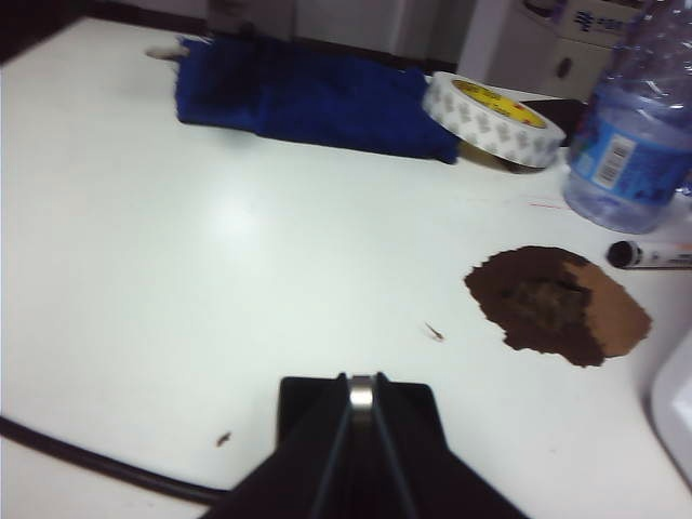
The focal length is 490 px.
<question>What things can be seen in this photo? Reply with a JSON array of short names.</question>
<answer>["blue cloth", "roll of tape", "plastic bottle", "marker", "brown powder", "black cable", "black gripper", "white table"]</answer>
<question>distance camera the surface at (188, 275)
In mm, please.</question>
<answer>Roughly 217 millimeters</answer>
<question>Need to know how much deeper the tape roll seen at (493, 118) is than the marker seen at (649, 255). In mm, please.</question>
<answer>Roughly 62 millimeters</answer>
<question>Is the surface at (661, 25) nearer than 400 millimeters to the camera or not? Yes or no?</question>
<answer>Yes</answer>
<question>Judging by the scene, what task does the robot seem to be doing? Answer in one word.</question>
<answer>Cleaning</answer>
<question>Of the blue cloth seen at (307, 97) and the point seen at (361, 391), which sits deeper in the scene?</question>
<answer>The blue cloth</answer>
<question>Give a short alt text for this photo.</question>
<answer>Brown powder spilled on a white table</answer>
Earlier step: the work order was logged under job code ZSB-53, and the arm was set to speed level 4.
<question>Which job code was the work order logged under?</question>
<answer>ZSB-53</answer>
